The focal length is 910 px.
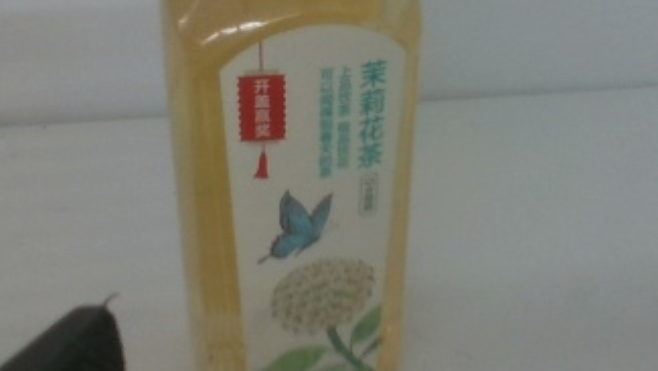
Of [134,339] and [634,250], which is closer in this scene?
[134,339]

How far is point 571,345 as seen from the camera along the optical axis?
0.991 feet

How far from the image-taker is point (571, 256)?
1.112 ft

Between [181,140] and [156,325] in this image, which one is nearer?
[181,140]

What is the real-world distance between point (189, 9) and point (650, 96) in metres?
0.29

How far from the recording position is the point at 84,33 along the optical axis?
40.4 cm

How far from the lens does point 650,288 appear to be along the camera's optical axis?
12.75 inches

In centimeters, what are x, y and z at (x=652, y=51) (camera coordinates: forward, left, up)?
(44.3, -16.0, 6.6)

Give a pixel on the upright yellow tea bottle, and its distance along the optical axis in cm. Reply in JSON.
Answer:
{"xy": [288, 112], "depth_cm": 21.1}

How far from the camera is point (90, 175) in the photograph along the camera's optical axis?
1.245 feet

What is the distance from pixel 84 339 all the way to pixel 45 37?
12.71 inches

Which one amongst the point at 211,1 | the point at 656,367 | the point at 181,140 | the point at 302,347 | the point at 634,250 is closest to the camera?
the point at 211,1

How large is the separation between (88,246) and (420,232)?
123 mm

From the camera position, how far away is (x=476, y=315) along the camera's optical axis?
314 millimetres

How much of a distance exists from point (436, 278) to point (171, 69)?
14.6 cm

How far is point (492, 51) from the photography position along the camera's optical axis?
1.419ft

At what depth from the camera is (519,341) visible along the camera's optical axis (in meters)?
0.30

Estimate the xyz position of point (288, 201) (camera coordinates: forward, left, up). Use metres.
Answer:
(0.226, 0.010, -0.004)
